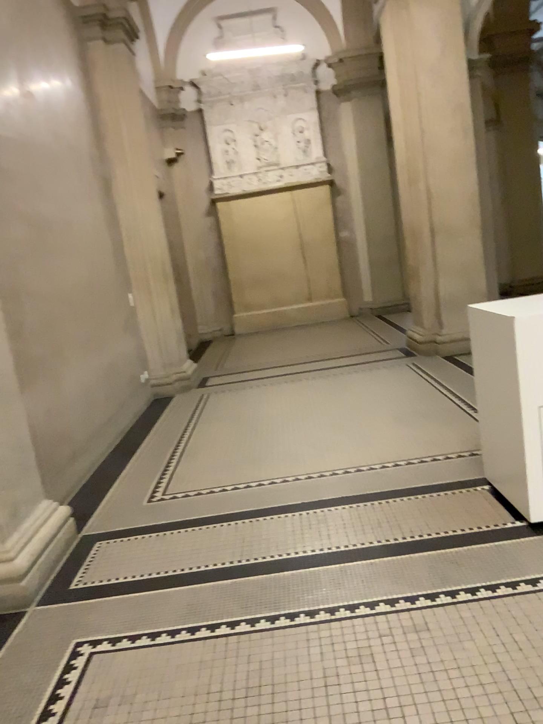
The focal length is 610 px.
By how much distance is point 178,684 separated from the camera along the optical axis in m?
2.12

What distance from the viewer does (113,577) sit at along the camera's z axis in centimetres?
293

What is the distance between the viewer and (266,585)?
2.64 m

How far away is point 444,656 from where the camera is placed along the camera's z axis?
6.74ft

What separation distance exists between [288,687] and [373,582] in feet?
2.08

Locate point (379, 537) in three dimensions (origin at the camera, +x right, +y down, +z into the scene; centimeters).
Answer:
(52, 87, 299)

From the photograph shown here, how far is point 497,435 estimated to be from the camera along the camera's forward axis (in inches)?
119

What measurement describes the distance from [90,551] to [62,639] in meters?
0.76

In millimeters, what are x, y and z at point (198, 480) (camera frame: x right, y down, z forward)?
(-499, 809, 4062)

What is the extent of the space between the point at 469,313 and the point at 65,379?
2.89 m

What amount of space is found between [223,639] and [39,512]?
4.51 feet

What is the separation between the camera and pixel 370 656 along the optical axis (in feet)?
6.92

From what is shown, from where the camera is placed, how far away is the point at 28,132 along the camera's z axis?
14.1ft

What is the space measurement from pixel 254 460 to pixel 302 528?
1.16 m

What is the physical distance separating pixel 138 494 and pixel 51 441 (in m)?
0.69

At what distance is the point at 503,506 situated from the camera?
302cm

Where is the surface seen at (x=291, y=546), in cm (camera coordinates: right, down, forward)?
(9, 92, 299)

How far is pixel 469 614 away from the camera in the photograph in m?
2.24
